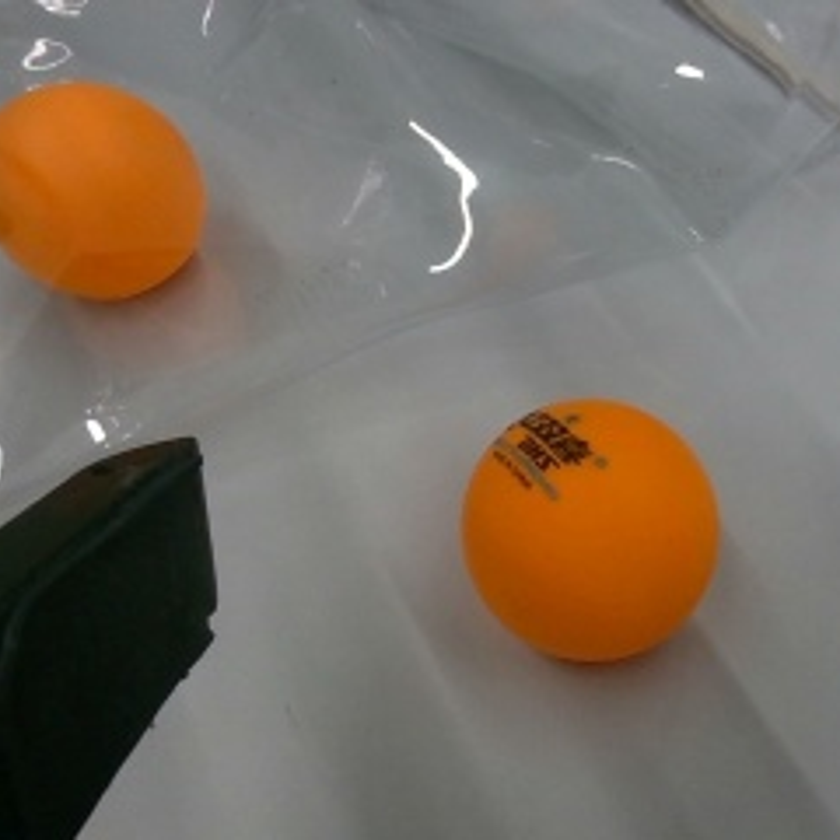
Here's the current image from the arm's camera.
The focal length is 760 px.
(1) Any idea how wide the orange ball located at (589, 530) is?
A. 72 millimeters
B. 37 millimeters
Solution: B. 37 millimeters
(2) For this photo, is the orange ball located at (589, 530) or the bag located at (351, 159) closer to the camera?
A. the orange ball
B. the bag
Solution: A. the orange ball
